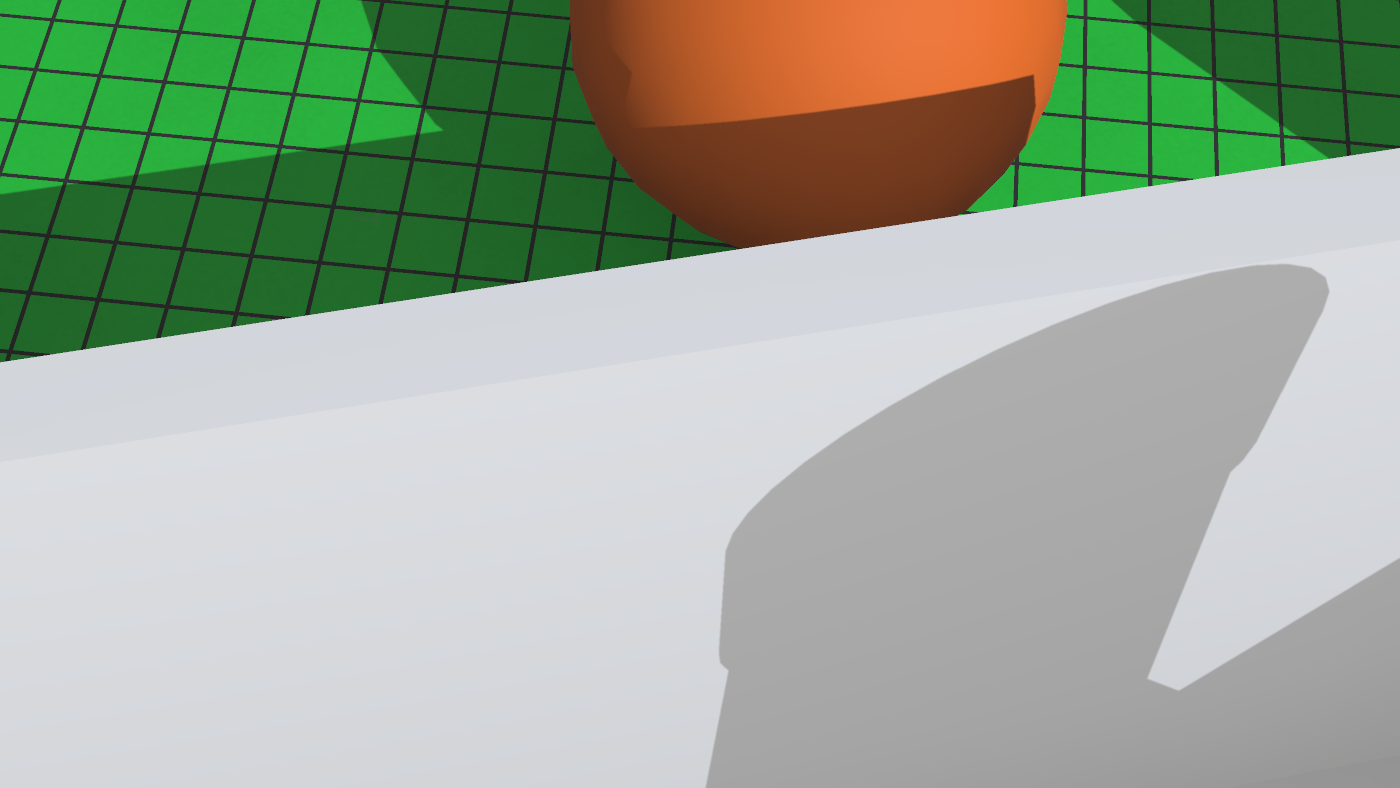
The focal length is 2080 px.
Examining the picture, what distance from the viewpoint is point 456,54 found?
30.5 cm

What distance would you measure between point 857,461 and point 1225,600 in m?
0.056

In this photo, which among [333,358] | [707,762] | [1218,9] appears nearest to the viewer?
[333,358]

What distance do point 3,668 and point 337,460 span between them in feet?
0.120

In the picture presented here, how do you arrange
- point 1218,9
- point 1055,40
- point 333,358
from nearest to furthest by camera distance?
point 333,358, point 1055,40, point 1218,9

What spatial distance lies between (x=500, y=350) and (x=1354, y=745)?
5.67 inches

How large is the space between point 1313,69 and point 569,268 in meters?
0.115

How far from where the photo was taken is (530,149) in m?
0.296

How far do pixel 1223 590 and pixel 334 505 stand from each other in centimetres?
8.8

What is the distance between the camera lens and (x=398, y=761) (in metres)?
0.188

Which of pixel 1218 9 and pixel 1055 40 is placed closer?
pixel 1055 40

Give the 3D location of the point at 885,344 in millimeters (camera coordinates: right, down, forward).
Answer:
(13, -3, 142)

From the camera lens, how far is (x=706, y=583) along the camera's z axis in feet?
0.554

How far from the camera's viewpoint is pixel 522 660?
17.5cm

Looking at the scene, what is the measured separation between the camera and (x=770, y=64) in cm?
24.2

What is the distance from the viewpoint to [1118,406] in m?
0.157

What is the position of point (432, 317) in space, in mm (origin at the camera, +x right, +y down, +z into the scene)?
(-18, -5, 139)

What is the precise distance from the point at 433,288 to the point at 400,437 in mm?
146

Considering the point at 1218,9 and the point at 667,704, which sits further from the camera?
the point at 1218,9

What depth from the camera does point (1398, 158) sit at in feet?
0.483

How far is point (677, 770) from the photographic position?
20.5 centimetres

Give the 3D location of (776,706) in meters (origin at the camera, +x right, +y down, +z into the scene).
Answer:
(0.007, 0.029, 0.195)
